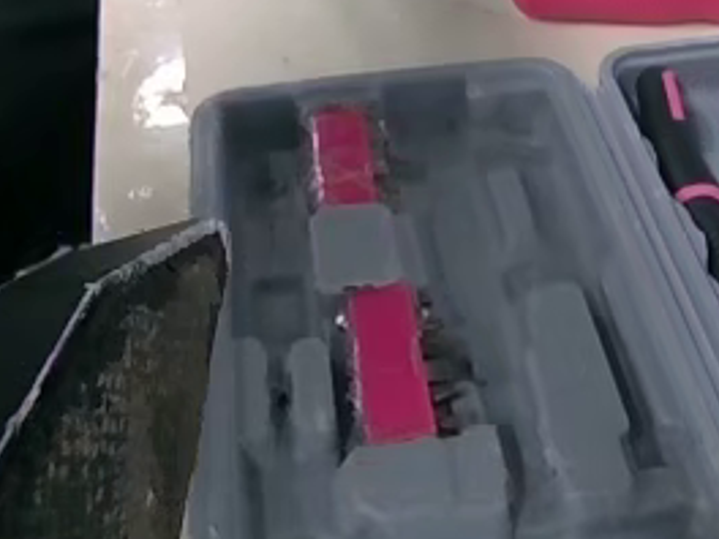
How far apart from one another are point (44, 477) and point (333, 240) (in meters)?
0.219

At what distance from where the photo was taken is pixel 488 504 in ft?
0.758

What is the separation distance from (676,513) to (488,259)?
0.285 feet

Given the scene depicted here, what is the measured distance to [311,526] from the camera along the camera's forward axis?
235mm

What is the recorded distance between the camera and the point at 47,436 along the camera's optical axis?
0.220 feet

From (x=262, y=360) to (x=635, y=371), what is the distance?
9.0 cm

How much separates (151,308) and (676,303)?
204mm

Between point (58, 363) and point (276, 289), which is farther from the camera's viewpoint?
point (276, 289)

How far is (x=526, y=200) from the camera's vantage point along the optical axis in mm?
301

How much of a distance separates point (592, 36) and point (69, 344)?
0.327m

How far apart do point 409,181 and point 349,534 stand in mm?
113

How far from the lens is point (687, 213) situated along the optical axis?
0.932 ft

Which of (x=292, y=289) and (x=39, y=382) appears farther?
(x=292, y=289)

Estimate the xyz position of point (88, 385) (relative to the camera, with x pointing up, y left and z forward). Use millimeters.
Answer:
(-7, 17, 72)

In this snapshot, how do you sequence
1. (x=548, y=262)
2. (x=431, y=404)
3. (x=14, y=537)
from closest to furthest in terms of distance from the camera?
(x=14, y=537) < (x=431, y=404) < (x=548, y=262)

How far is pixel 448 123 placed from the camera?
326 millimetres

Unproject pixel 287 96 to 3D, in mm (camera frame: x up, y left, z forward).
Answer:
(52, 21, 324)

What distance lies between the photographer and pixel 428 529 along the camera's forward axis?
23.1 centimetres

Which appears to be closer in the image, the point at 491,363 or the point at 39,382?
the point at 39,382

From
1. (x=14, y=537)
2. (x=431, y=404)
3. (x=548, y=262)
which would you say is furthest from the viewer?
(x=548, y=262)

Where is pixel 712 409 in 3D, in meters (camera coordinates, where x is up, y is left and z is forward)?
(-0.033, -0.081, 0.240)

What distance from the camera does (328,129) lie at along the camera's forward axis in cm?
31.6

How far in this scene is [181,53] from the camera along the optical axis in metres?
0.383
